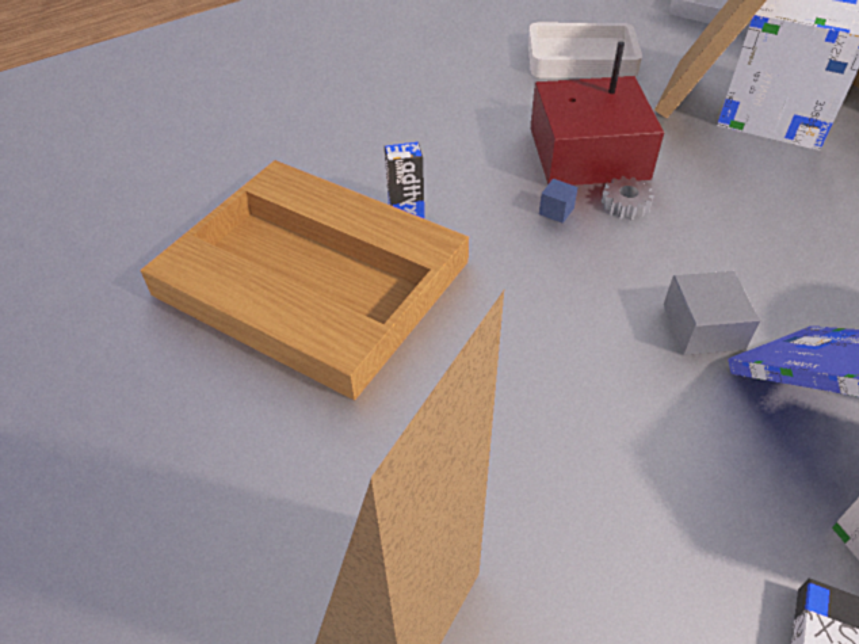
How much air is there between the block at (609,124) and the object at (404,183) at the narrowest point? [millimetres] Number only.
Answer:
94
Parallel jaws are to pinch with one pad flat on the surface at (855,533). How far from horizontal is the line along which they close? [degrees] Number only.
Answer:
0
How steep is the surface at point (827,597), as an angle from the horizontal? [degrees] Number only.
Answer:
0
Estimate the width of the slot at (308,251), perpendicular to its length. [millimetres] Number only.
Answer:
52
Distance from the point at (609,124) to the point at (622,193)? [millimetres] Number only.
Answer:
49
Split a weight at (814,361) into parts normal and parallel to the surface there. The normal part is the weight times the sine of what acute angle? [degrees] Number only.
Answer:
47
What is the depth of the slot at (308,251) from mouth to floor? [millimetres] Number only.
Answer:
20
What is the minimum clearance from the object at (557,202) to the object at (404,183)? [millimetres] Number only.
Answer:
80
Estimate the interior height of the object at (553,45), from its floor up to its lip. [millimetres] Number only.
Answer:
11
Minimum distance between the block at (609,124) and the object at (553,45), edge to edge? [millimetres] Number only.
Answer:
65
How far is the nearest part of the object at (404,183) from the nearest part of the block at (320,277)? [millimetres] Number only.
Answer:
6
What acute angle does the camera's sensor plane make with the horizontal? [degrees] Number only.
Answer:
41
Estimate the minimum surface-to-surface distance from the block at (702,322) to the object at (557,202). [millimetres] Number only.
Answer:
94
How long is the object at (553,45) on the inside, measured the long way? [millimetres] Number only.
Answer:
81
